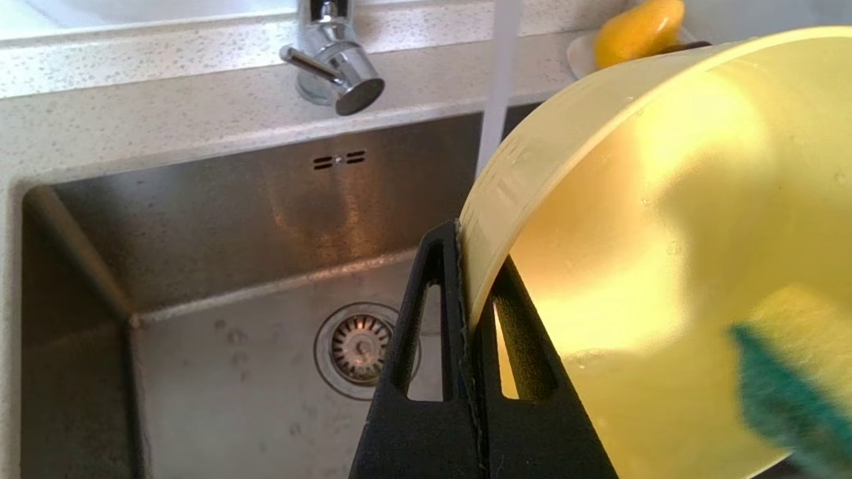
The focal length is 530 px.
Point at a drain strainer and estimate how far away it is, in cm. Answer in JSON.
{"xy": [353, 338], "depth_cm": 56.5}
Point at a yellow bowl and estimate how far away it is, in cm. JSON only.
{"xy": [707, 180], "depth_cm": 17.0}
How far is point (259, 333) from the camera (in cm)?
55.3
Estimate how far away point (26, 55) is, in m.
0.406
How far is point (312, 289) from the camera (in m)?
0.584
